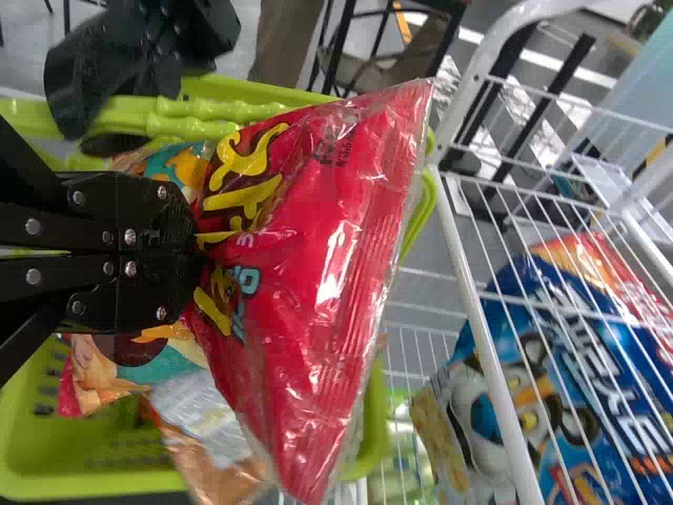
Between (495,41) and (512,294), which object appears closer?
(495,41)

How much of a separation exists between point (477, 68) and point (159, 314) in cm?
34.6

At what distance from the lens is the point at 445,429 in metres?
0.466

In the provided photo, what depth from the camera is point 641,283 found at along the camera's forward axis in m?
0.409

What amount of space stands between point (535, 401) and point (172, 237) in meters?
0.372

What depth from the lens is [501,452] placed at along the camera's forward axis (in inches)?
15.72

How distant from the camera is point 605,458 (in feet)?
1.085

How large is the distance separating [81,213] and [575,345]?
0.408 meters

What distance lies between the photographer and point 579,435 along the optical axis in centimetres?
35.0

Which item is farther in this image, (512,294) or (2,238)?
(512,294)

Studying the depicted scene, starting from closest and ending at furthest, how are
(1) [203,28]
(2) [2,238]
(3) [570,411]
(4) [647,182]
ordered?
(2) [2,238], (1) [203,28], (3) [570,411], (4) [647,182]

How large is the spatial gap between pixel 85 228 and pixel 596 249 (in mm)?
470

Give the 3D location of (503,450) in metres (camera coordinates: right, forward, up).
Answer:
(0.157, 0.399, -0.195)

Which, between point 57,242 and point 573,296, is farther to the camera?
point 573,296

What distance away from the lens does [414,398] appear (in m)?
0.543

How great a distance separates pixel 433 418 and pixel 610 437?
0.646ft

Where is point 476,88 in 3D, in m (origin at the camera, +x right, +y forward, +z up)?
(0.126, 0.384, 0.150)

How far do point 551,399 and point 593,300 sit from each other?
4.06 inches

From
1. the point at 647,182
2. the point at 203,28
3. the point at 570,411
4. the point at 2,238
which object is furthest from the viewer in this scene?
the point at 647,182

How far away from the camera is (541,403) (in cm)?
37.7

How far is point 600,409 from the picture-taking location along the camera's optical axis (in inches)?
13.56

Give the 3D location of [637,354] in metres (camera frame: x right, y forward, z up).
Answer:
(0.260, 0.360, -0.091)

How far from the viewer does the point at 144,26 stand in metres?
0.264
